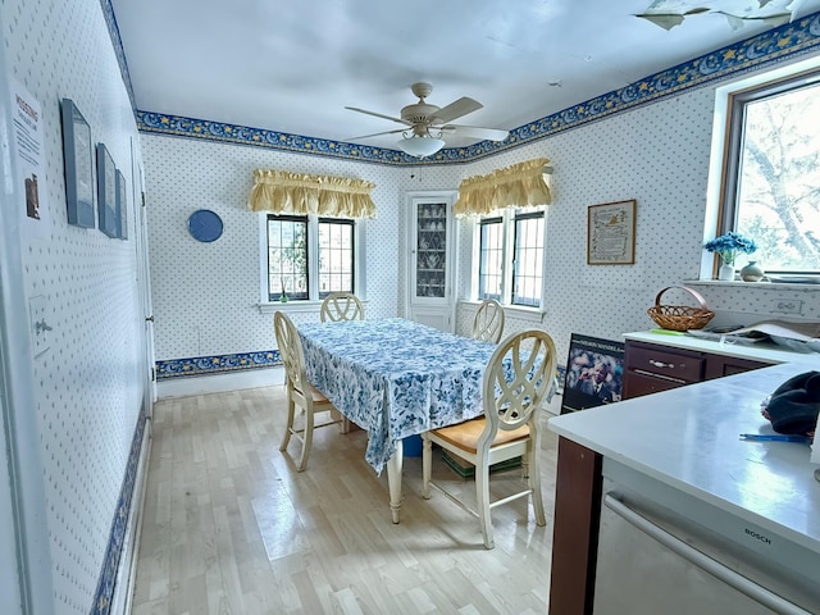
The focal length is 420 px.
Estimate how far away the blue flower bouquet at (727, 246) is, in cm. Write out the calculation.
Edges: (703, 245), (756, 249)
Physical size ≈ 33.0 cm
Size in the image = √((756 − 703)² + (249 − 245)²) = 53 px
Depth = focal length × physical size / size in the image = 420 × 33.0 / 53 = 261.5 cm
